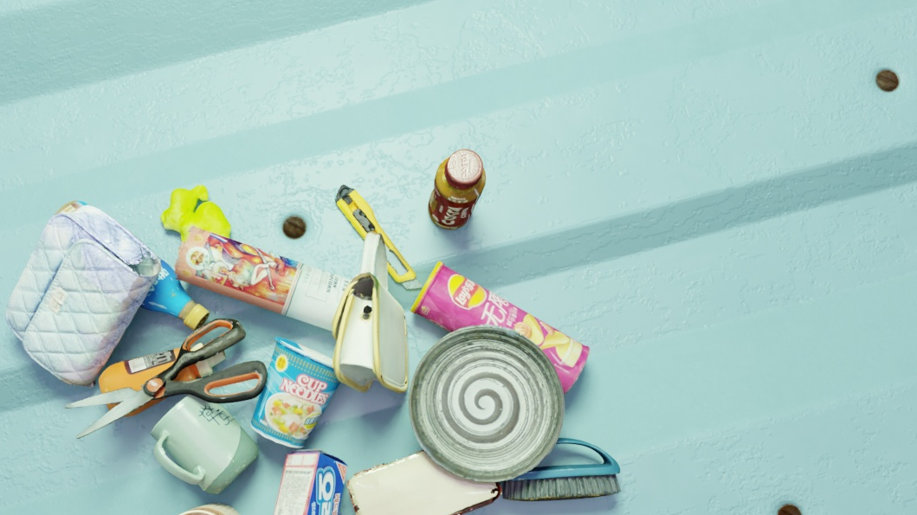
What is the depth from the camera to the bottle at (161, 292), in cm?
97.6
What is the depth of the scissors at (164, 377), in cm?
90.5
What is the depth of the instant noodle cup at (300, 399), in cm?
94.6
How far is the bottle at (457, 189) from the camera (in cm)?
93.2
